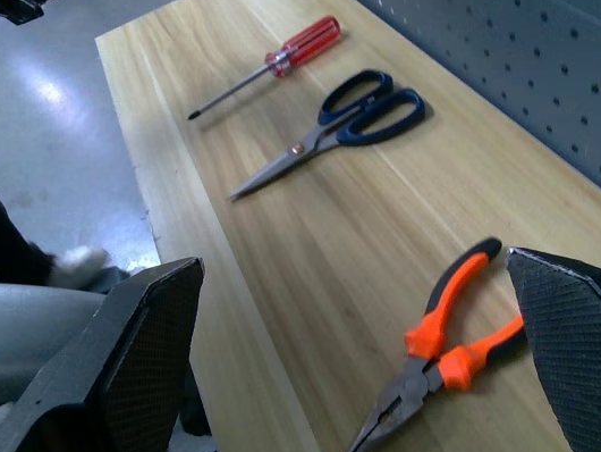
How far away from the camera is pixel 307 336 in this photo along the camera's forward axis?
0.897ft

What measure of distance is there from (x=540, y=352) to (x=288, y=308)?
8.27 inches

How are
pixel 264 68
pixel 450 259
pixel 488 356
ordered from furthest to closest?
pixel 264 68 → pixel 450 259 → pixel 488 356

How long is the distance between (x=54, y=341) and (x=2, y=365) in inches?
1.55

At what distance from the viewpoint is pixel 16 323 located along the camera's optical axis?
34.9 cm

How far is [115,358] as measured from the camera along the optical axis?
6.4cm

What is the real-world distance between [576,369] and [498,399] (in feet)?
0.557

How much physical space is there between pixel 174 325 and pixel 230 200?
28.1 cm

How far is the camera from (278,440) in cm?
24.2

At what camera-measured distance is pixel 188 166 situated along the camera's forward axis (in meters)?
0.396

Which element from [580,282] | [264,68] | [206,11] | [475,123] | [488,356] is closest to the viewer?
[580,282]

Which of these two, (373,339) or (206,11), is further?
(206,11)

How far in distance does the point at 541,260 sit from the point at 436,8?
1.203 ft

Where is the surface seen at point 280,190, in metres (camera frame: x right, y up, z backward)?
(-0.015, 0.028, -0.352)

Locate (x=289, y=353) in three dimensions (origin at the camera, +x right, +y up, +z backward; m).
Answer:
(-0.006, -0.078, -0.270)

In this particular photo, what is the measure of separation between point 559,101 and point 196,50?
380 millimetres

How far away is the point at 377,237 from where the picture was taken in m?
0.303

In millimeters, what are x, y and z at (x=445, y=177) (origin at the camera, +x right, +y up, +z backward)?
(103, 34, -317)

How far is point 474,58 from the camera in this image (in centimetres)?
36.5

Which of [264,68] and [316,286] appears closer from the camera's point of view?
[316,286]

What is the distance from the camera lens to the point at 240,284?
309 mm

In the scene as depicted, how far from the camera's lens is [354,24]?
0.462 m

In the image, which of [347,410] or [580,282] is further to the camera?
[347,410]
